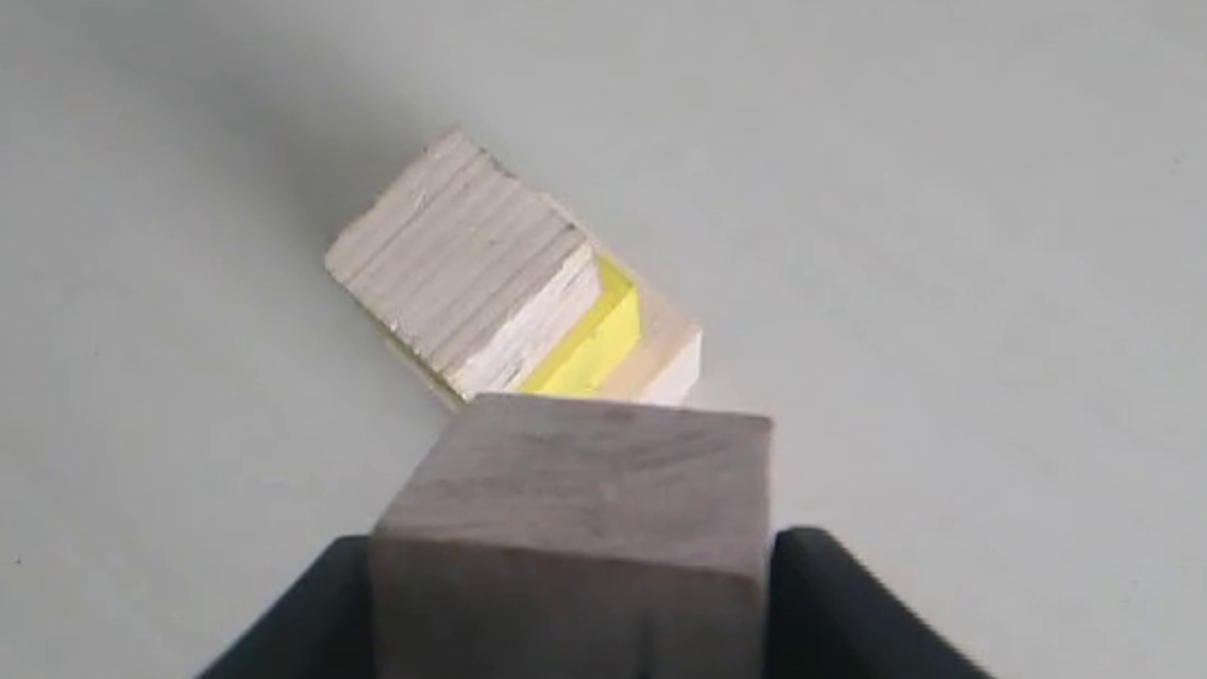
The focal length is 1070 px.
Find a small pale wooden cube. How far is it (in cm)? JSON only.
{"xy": [566, 557], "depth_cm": 9.8}
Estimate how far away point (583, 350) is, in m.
0.32
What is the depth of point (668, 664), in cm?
9.9
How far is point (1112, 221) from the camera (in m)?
0.44
